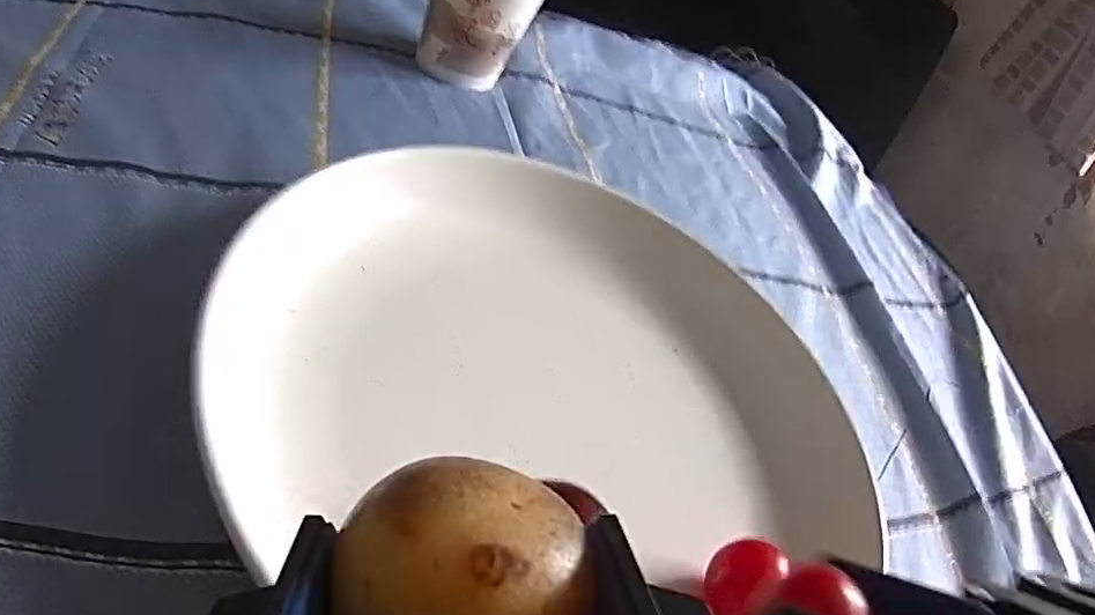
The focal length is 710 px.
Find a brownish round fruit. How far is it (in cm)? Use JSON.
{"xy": [465, 592], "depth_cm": 9.7}
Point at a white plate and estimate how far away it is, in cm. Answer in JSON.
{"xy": [407, 305], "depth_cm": 26.7}
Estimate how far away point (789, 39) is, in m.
1.21
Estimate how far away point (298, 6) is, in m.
0.42
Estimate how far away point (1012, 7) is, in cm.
108.2
